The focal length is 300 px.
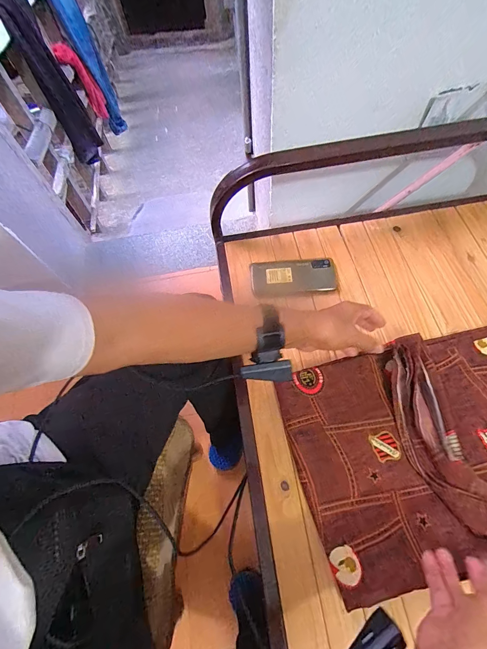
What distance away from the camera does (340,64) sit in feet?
2.057

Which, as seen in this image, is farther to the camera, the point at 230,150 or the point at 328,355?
the point at 230,150

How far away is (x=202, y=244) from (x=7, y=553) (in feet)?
3.226

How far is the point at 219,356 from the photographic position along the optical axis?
38.6 centimetres

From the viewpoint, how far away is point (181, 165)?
1.581 m

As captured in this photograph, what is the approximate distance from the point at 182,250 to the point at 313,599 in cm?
101.1

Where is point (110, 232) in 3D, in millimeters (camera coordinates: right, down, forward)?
(-662, -458, 1494)

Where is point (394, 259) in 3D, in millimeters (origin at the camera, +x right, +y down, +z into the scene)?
(300, -129, 596)

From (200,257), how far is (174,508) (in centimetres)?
79.4

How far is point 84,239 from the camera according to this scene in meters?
1.144

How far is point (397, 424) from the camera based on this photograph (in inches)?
17.73

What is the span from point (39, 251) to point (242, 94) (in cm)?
79.9

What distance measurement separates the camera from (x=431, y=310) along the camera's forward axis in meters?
0.538

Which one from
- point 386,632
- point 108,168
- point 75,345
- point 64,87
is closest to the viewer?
point 75,345

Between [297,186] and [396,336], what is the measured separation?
20.73 inches

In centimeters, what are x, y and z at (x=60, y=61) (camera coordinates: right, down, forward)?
(-68.3, -98.3, 111.6)

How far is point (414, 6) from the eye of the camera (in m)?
0.573

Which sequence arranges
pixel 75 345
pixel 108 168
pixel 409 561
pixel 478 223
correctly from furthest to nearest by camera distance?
pixel 108 168
pixel 478 223
pixel 409 561
pixel 75 345

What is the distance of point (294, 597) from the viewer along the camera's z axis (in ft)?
1.251

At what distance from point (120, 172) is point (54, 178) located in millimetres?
547

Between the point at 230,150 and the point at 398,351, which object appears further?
the point at 230,150

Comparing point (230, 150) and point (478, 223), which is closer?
point (478, 223)

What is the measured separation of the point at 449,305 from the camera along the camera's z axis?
539 millimetres
